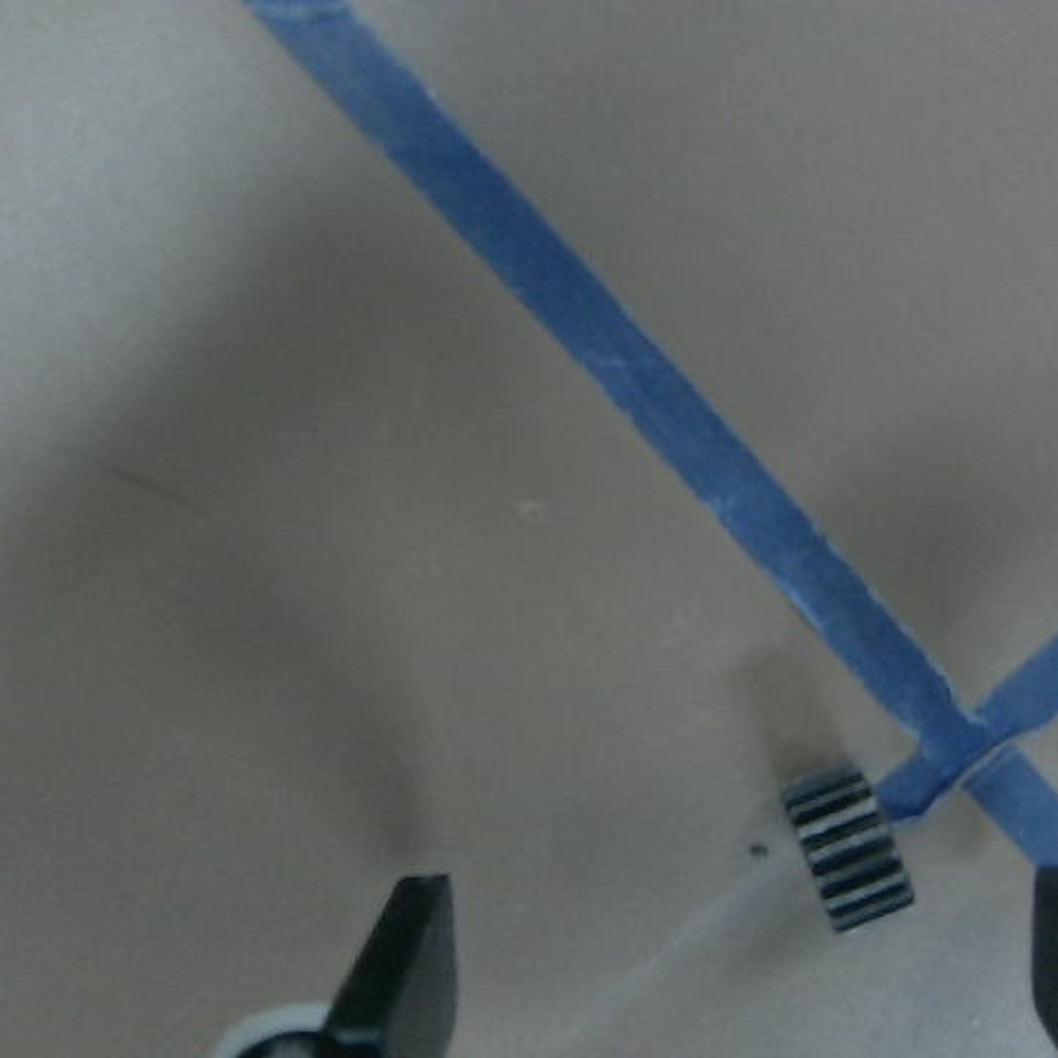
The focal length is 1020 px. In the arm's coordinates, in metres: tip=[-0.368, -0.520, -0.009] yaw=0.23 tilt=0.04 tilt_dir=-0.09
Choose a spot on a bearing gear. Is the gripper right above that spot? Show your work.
Bearing gear: at (847, 851)
Going straight down, the gripper lands at: (737, 899)
Offset right in the image ≈ 0.015 m
Offset up in the image ≈ 0.012 m
Image right, in the arm's axes = (cos(yaw), sin(yaw)) = (cos(0.23), sin(0.23)) = (0.974, 0.228)
Image up, in the arm's axes = (-sin(yaw), cos(yaw)) = (-0.228, 0.974)
Move = offset right × image right + offset up × image up = 0.015 × (0.974, 0.228) + 0.012 × (-0.228, 0.974) = (0.012, 0.015) m
Target = tip + move = (-0.368, -0.520) + (0.012, 0.015) = (-0.356, -0.505) m
Length of the move = √(0.012² + 0.015²) = 0.019 m
Lined up (within 0.02 m)? 0.019 < 0.02, so yes
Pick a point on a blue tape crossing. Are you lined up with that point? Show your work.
Blue tape crossing: at (964, 746)
Going straight down, the gripper lands at: (737, 899)
Offset right in the image ≈ 0.034 m
Offset up in the image ≈ 0.026 m
Image right, in the arm's axes = (cos(yaw), sin(yaw)) = (cos(0.23), sin(0.23)) = (0.974, 0.228)
Image up, in the arm's axes = (-sin(yaw), cos(yaw)) = (-0.228, 0.974)
Move = offset right × image right + offset up × image up = 0.034 × (0.974, 0.228) + 0.026 × (-0.228, 0.974) = (0.027, 0.033) m
Target = tip + move = (-0.368, -0.520) + (0.027, 0.033) = (-0.341, -0.487) m
Length of the move = √(0.027² + 0.033²) = 0.043 m
Lined up (within 0.02 m)? 0.043 ≥ 0.02, so no
